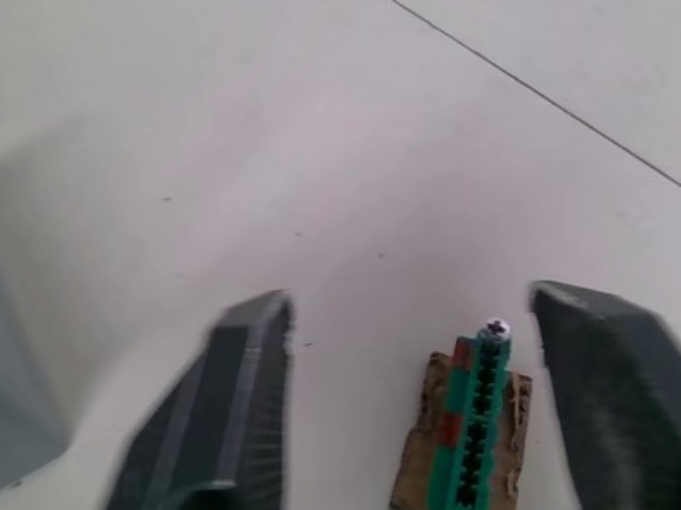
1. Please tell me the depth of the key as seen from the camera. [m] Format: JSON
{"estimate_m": null}
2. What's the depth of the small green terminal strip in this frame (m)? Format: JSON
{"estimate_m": 0.135}
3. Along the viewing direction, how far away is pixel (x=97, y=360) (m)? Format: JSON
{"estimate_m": 0.158}
